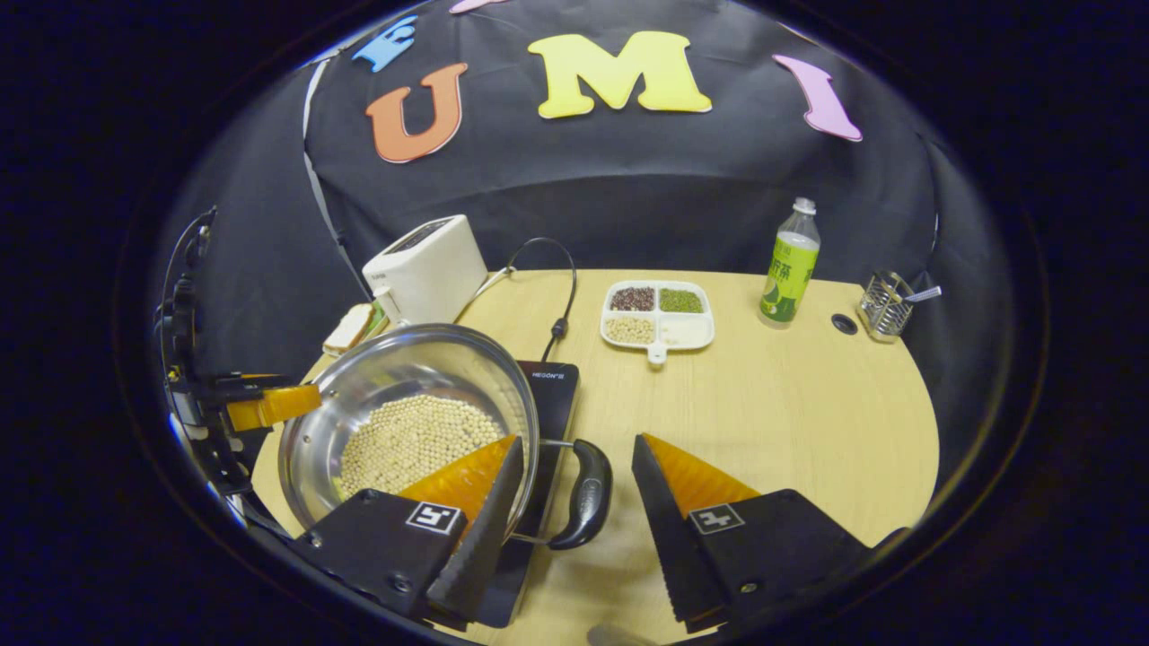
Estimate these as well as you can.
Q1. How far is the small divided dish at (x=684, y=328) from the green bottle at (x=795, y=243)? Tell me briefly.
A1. approx 20.9 cm

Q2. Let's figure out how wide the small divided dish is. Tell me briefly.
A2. Close to 16.5 cm.

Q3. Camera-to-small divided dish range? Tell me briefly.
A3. I'd say 38.1 cm.

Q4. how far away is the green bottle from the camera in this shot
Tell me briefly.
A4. The depth is 27.5 cm.

